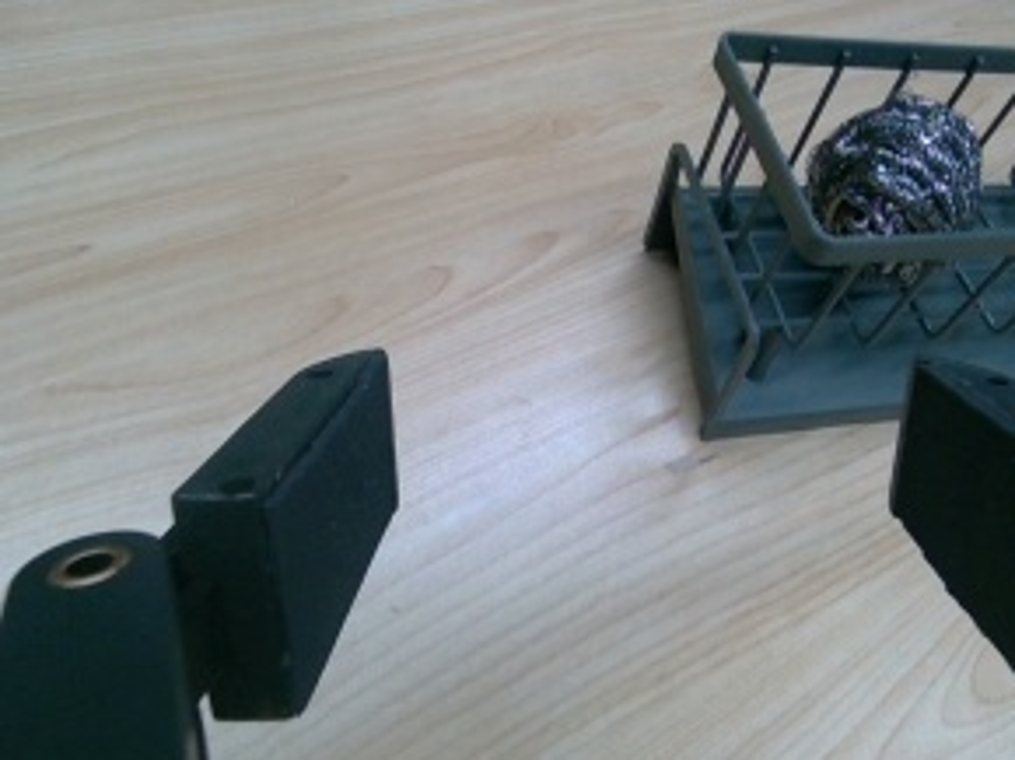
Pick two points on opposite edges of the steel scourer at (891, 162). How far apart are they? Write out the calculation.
True size ~ 5.1 cm
Endpoints: (810, 162), (978, 162)
Size in pixels = 978 - 810 = 168 px
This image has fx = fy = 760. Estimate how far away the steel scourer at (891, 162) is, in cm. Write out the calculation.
Distance = focal length * true size / size in pixels = 760 * 5.1 / 168 = 23.1 cm
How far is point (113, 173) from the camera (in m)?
0.30
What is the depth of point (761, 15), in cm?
45.2
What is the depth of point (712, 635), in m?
0.24
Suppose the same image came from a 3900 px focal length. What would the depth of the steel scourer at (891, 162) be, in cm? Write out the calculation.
Distance = focal length * true size / size in pixels = 3900 * 5.1 / 168 = 118.4 cm
